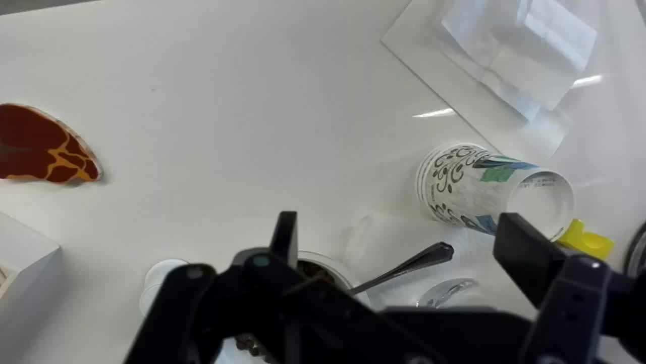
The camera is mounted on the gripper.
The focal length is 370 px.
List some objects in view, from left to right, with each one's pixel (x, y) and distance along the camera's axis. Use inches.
white box: [24, 253], 12.4 in
white bowl: [341, 273], 15.3 in
white paper napkin: [415, 38], 14.8 in
metal spoon: [438, 253], 16.0 in
patterned paper cup: [468, 185], 12.5 in
white paper napkin: [530, 53], 15.0 in
white plastic lid: [545, 199], 11.4 in
yellow plastic object: [597, 246], 16.7 in

